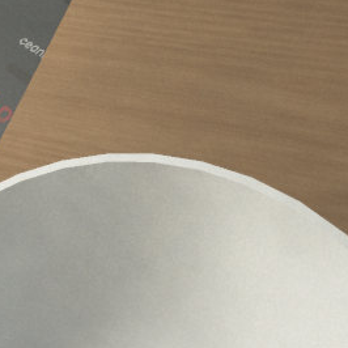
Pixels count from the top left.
Q1. What is the Euclidean distance between point x=37, y=6 and the bowl at x=118, y=334? Round it. Write numbers in words.
A1. Eighteen centimetres

Q2. What is the Euclidean distance between point x=165, y=250 and point x=257, y=133? Round it. Write numbers in words.
A2. Seven centimetres

Q3. What is the Euclidean distance between point x=107, y=24 and point x=238, y=278? Round it. Write numbers in words.
A3. Fifteen centimetres

Q4. What is the Euclidean distance between point x=187, y=69 and point x=279, y=126? Round it. Write numbers in words.
A4. Five centimetres

Q5. At what distance from the camera does point x=279, y=126 appear? Round it. Write numbers in words.
A5. Twenty-four centimetres

